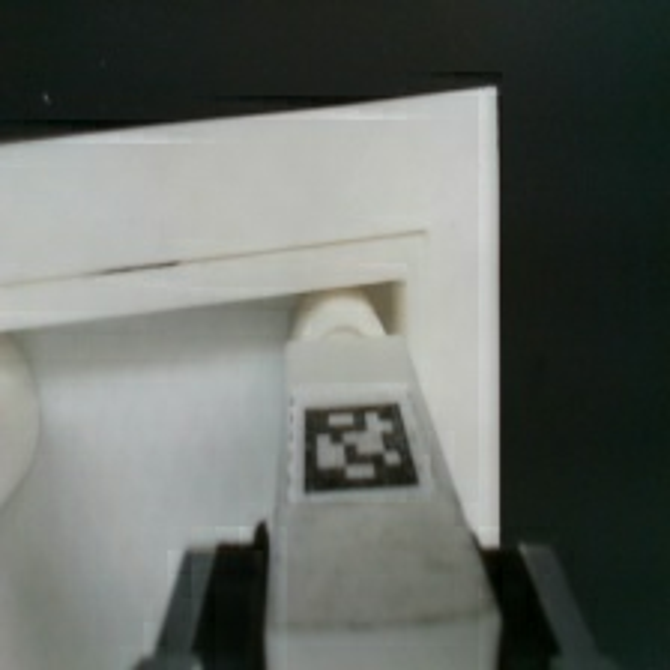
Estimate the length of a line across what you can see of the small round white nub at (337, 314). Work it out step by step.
Real size ≈ 2.3 cm
Endpoints: (296, 317), (374, 312)
Size in pixels = sqrt((374 - 296)^2 + (317 - 312)^2) = 78 px
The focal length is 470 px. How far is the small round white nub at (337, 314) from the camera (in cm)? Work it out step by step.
Distance from the camera = focal length * real size / size in pixels = 470 * 2.3 / 78 = 13.9 cm
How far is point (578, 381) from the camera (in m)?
0.172
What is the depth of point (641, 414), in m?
0.175
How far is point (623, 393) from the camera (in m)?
0.174
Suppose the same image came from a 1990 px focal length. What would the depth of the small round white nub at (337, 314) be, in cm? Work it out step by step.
Distance from the camera = focal length * real size / size in pixels = 1990 * 2.3 / 78 = 58.7 cm
